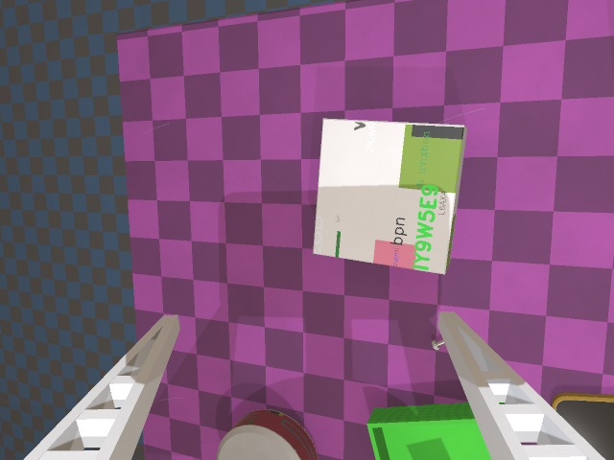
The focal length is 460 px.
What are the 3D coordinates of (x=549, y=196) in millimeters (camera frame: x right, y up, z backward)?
(161, 22, -303)

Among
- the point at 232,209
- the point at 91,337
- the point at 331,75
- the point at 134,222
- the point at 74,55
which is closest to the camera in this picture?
the point at 331,75

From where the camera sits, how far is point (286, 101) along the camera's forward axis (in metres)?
0.36

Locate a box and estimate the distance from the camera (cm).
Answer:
(389,192), 30.2 cm

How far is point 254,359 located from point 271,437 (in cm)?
6.6

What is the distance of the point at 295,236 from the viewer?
14.75 inches

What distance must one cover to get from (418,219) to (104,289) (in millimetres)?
1266

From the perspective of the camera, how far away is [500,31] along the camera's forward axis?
11.79 inches

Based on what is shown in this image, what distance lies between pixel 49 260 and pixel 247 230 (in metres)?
1.28

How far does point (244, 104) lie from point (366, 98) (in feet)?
0.34

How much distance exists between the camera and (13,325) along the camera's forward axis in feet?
5.01

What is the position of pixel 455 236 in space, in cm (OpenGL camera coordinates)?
(10.7, -0.4, -32.8)

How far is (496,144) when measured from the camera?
1.016 feet

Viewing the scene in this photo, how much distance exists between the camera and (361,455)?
38.1cm

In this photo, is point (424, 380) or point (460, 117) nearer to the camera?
point (460, 117)

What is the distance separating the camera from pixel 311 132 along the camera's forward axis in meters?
0.36

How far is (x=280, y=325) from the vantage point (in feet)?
1.28

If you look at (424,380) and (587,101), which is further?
(424,380)
